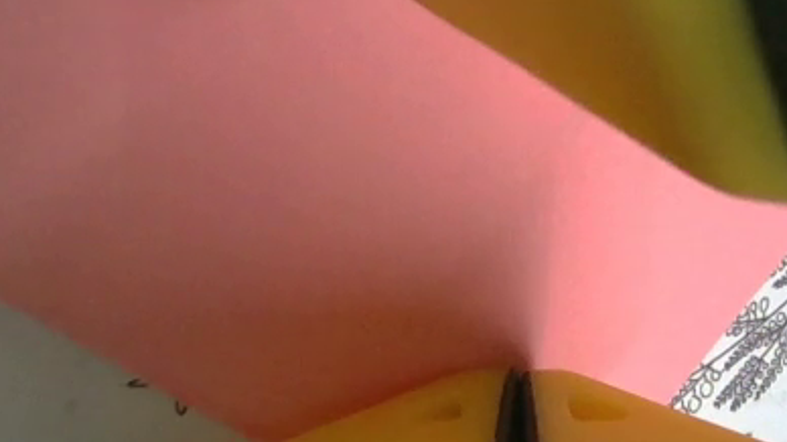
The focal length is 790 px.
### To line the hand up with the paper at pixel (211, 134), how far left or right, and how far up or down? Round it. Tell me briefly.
3 cm to the left and 4 cm up.

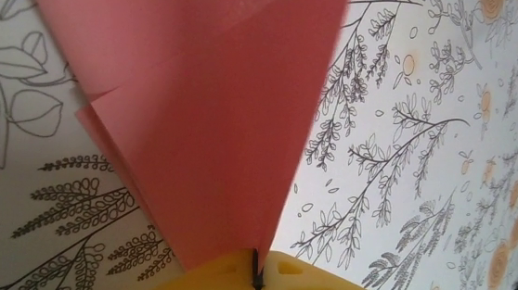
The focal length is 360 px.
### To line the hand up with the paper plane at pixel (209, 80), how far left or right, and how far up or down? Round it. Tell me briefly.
1 cm to the left and 5 cm up.

